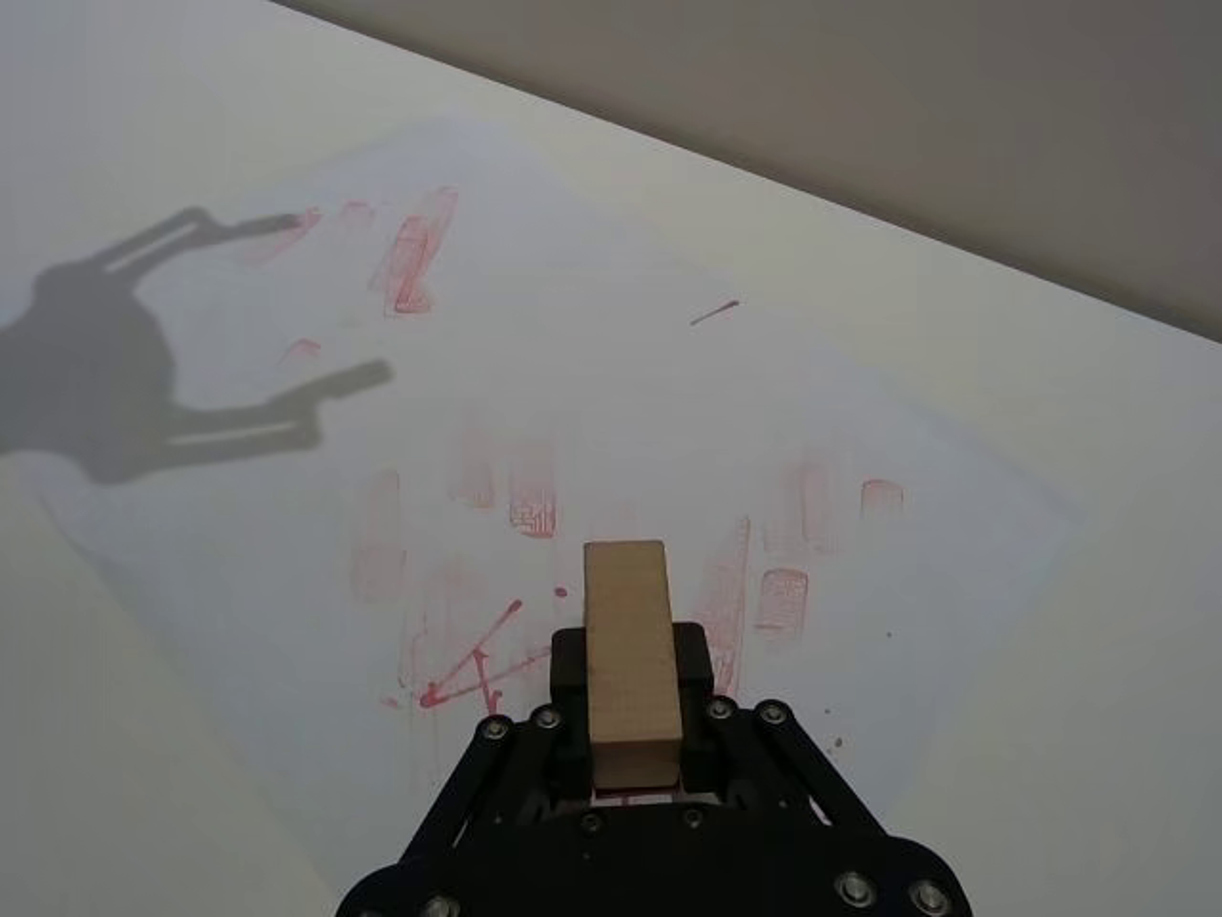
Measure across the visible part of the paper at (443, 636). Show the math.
Real size: about 19.9 cm
Edges: (302, 836), (700, 273)
Apparent size = sqrt((700 - 302)^2 + (836 - 273)^2) = 689 px
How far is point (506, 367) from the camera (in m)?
0.232
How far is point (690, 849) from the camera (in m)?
0.104
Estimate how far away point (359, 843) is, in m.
0.167
